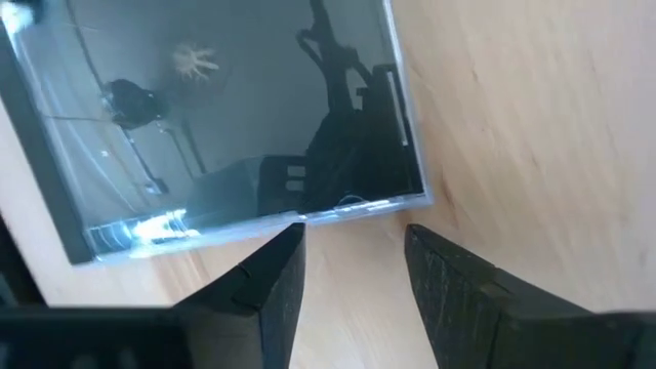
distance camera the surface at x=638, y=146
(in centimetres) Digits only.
9.0
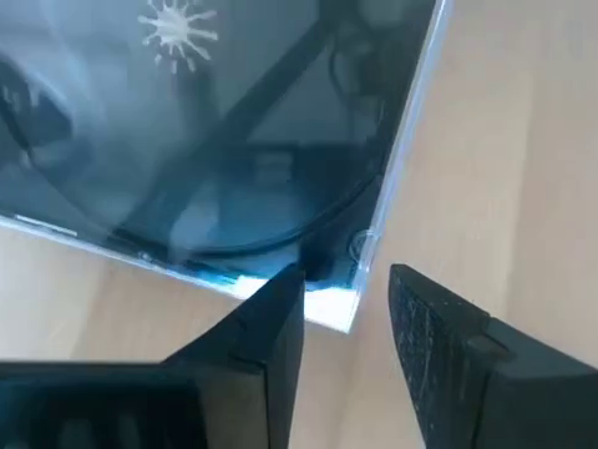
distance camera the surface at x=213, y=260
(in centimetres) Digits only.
12.2
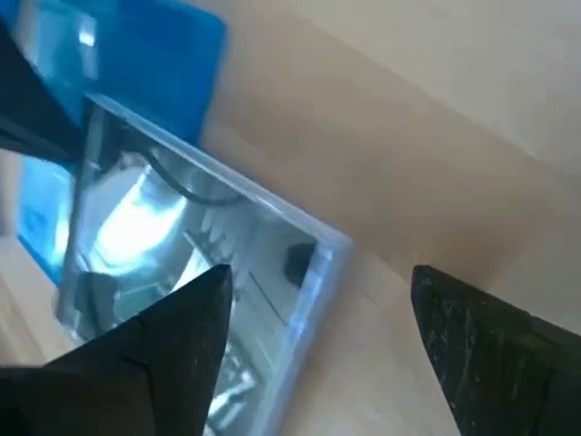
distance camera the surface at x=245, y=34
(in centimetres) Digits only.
13.3
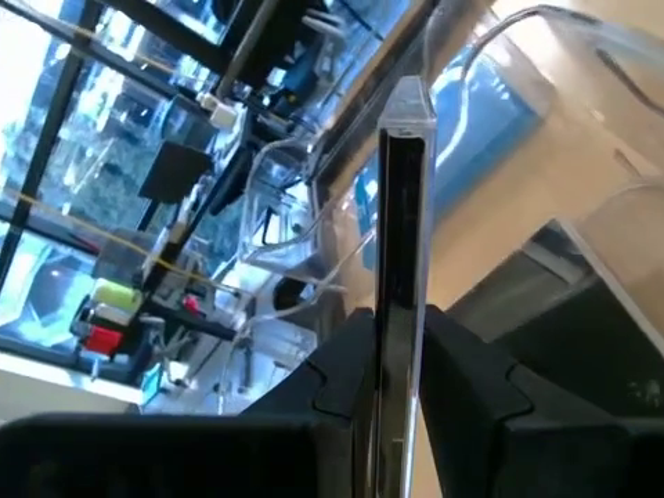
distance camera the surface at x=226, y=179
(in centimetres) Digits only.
173.6
